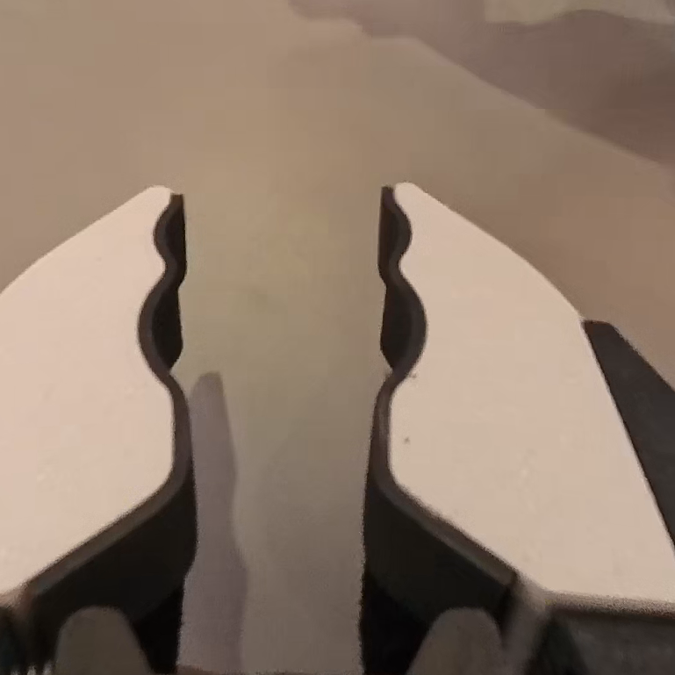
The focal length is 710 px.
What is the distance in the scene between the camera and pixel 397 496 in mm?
74

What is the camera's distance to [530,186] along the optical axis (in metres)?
0.199

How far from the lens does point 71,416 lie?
0.079 metres

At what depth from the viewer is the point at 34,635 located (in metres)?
0.065

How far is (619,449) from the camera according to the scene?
0.079m

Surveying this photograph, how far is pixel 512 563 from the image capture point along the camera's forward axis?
0.069m

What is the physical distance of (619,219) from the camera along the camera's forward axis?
19.6cm

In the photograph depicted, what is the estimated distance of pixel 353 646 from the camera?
16.0cm
